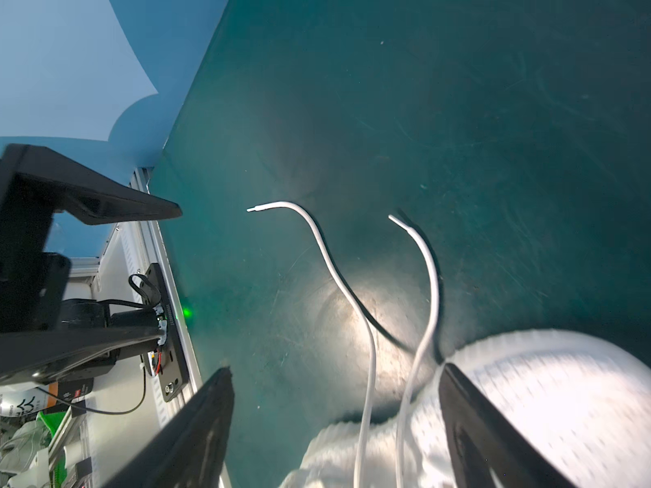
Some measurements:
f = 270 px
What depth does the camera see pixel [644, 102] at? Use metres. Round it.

0.13 metres

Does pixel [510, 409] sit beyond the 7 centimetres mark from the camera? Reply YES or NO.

YES

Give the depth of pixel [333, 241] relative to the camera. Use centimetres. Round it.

25 centimetres

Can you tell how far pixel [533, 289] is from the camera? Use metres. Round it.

0.16 metres

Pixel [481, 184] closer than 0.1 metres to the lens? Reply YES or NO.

NO

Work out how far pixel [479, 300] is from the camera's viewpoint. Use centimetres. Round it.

18 centimetres

